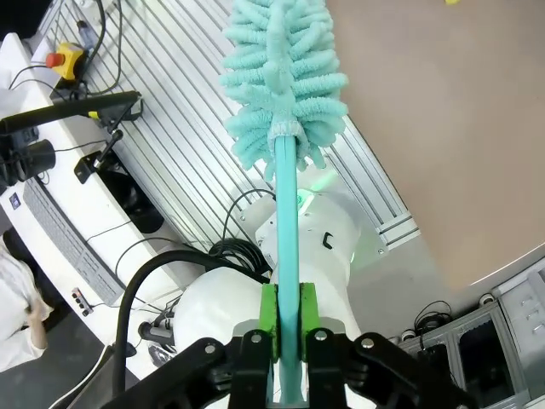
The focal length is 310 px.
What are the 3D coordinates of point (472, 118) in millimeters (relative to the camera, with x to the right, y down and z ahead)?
(269, -125, 337)

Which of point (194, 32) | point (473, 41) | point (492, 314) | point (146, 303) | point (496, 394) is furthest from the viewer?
point (492, 314)

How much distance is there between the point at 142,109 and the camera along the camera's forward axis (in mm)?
631

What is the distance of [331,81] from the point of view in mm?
129

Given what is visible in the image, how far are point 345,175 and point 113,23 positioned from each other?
0.629 metres

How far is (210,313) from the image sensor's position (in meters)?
0.279

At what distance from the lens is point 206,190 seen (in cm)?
66.8

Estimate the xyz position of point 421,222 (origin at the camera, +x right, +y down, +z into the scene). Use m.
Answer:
(0.223, 0.017, 0.418)

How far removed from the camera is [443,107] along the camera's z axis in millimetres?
345

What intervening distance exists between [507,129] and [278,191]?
39.0 cm

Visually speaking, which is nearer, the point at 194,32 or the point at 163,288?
the point at 194,32

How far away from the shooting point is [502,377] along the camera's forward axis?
3.038 feet

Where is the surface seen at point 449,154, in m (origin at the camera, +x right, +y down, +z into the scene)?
(0.244, -0.078, 0.368)

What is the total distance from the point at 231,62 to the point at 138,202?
0.686 meters

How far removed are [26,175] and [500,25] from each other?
96.6cm

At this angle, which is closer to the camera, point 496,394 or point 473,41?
point 473,41

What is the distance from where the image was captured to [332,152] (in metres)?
0.555

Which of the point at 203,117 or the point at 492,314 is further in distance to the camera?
the point at 492,314

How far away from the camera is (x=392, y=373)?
0.278 ft

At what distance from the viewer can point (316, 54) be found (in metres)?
0.132

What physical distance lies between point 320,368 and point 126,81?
0.722 m

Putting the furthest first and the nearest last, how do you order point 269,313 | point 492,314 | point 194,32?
point 492,314 > point 194,32 > point 269,313

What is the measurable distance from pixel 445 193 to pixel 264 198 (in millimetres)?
342
